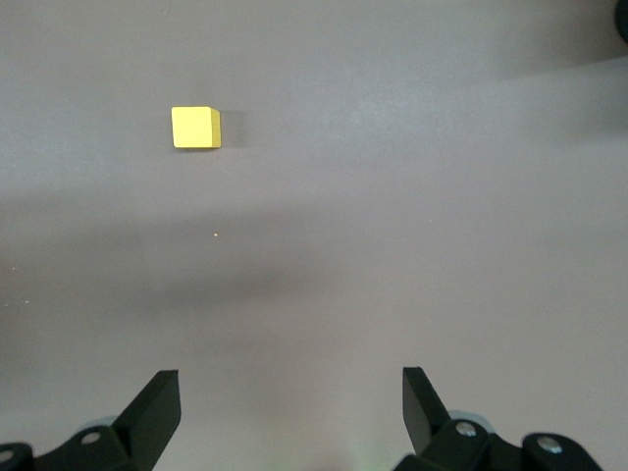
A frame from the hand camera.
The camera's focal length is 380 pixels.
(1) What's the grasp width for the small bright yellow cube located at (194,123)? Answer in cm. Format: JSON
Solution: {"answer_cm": 5.9}
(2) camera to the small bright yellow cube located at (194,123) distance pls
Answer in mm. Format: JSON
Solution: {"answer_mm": 472}
